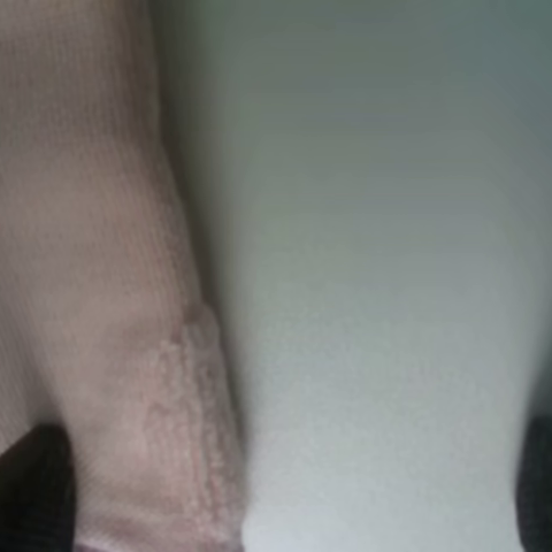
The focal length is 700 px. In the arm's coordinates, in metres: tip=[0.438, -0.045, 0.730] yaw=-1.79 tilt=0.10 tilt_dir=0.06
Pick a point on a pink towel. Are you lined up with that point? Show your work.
Pink towel: pixel (47, 301)
Spot straight below the gripper: (286, 450)
Offset right in the image ≈ -0.038 m
Offset up in the image ≈ 0.031 m
Image right, in the arm's axes = (cos(yaw), sin(yaw)) = (cos(-1.79), sin(-1.79)) = (-0.217, -0.976)
Image up, in the arm's axes = (-sin(yaw), cos(yaw)) = (0.976, -0.217)
Move = offset right · image right + offset up · image up = -0.038 · (-0.217, -0.976) + 0.031 · (0.976, -0.217) = (0.039, 0.030) m
Target = tip + move = (0.438, -0.045) + (0.039, 0.030) = (0.477, -0.015) m
Length of the move = √(0.039² + 0.030²) = 0.049 m
Lined up (within 0.02 m)? 0.049 ≥ 0.02, so no
